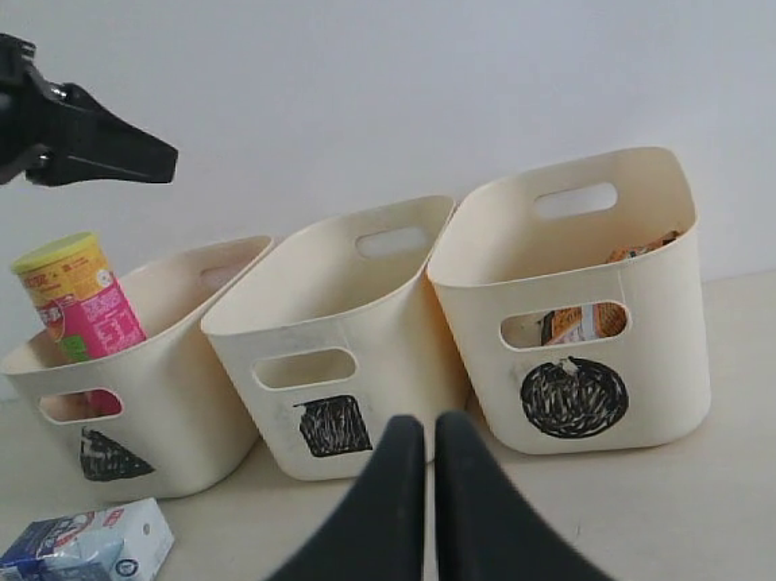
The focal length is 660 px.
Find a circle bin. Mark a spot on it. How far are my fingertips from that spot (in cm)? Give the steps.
Where the fingertips would meet: pixel (426, 458), depth ~ 12.0 cm
Circle bin: pixel (508, 263), depth ~ 63.2 cm
Ahead = object depth - fingertip depth = 63.2 - 12.0 = 51.2 cm
Right of the fingertips ~ 7.6 cm
Down from the fingertips ~ -4.9 cm
Straight-line distance = sqrt(ahead**2 + right**2 + down**2) = sqrt(51.2**2 + 7.6**2 + (-4.9)**2) = 52.0 cm
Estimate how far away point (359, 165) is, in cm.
64.8
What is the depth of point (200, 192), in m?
0.696
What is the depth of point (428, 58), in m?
0.590
